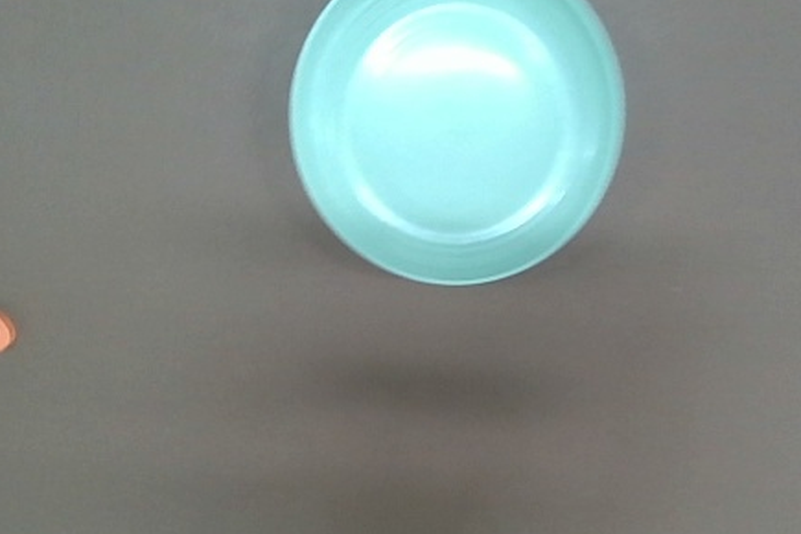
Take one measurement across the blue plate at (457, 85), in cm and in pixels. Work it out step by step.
True span ≈ 20.0 cm
Opposite edges: (291, 112), (623, 112)
Apparent span = 623 - 291 = 332 px
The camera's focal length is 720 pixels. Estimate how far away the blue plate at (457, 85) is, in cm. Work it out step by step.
Distance = focal length · true span / apparent span = 720 · 20.0 / 332 = 43.4 cm
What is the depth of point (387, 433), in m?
0.513
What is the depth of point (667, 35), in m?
0.441
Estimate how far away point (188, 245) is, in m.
0.469
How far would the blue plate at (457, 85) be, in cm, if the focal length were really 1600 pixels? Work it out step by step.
Distance = focal length · true span / apparent span = 1600 · 20.0 / 332 = 96.4 cm
